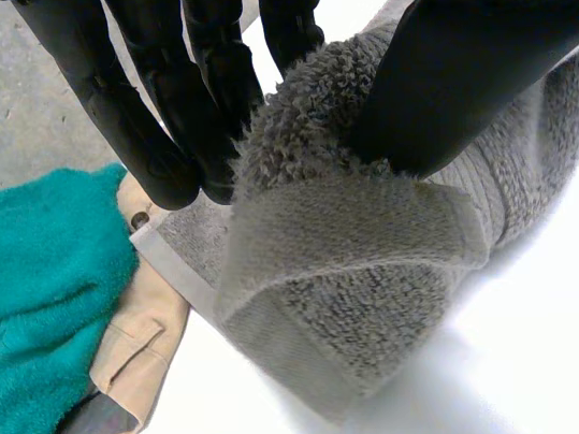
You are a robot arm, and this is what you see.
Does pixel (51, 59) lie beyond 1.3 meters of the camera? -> no
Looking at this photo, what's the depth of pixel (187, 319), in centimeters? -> 30.2
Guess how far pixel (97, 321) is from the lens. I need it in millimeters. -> 303
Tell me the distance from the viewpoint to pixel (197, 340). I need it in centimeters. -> 28.5
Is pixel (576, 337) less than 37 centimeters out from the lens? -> yes
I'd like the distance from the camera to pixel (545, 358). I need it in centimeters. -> 17.1
